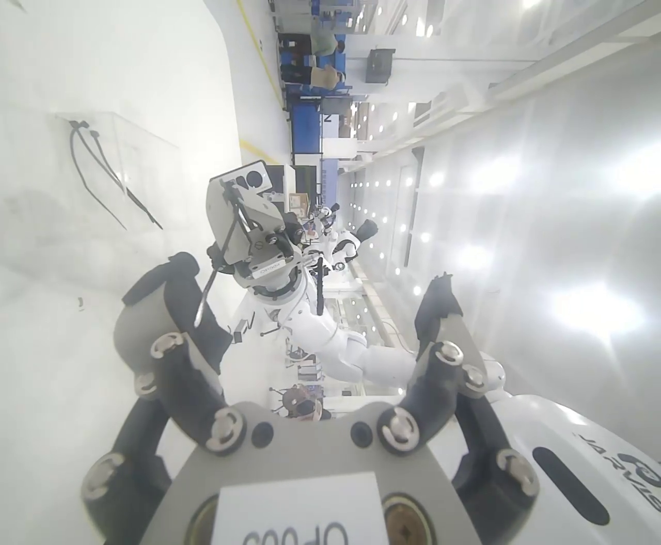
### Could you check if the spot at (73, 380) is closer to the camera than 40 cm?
Yes

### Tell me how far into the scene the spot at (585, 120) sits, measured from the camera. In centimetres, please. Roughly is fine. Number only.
323

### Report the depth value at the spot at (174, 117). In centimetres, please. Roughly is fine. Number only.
33

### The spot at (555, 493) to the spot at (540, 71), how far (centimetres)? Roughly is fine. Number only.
540

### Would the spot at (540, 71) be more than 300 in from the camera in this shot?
No

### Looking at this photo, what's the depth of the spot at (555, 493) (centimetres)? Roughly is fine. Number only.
25

